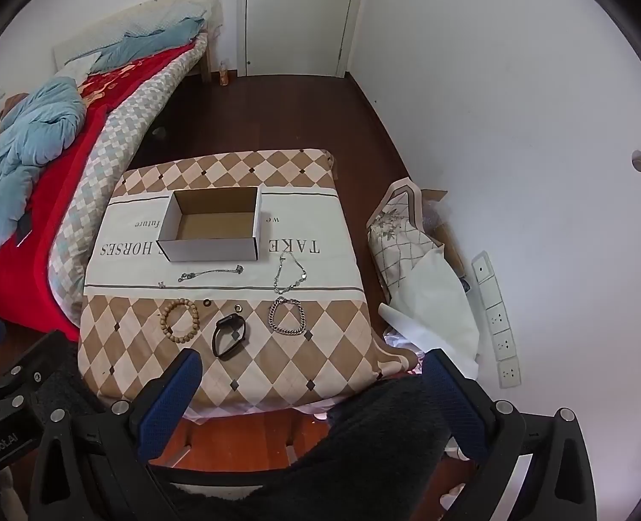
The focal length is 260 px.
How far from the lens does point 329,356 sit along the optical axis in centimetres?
40.4

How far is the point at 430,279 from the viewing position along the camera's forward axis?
782 mm

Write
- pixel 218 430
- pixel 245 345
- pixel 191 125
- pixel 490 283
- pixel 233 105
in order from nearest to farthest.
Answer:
pixel 245 345
pixel 218 430
pixel 490 283
pixel 191 125
pixel 233 105

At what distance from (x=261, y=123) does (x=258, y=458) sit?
165.2 cm

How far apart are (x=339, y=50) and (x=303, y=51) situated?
30.4cm

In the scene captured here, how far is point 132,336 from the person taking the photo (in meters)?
0.362

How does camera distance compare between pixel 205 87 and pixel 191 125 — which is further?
pixel 205 87

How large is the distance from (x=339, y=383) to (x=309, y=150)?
21.71 inches

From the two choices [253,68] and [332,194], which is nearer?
[332,194]

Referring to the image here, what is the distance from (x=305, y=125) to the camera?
4.751 feet

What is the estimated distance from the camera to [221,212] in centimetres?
51.1

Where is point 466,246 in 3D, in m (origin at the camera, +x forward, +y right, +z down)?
(0.835, 0.522, -0.057)

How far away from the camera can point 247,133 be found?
1347 mm

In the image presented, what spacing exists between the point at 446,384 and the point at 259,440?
799 millimetres

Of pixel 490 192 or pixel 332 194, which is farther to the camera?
pixel 490 192

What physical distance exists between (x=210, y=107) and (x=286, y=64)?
0.832 m

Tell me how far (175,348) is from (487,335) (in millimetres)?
866

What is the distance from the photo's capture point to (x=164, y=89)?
0.852 m

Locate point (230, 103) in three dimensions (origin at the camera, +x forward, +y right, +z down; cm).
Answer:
(152.4, -61.5, -110.7)

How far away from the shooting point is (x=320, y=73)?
190.6cm

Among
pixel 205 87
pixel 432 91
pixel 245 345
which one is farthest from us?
pixel 205 87

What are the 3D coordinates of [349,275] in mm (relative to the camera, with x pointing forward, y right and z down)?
(483, 53, 27)

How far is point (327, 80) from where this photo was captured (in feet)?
6.180
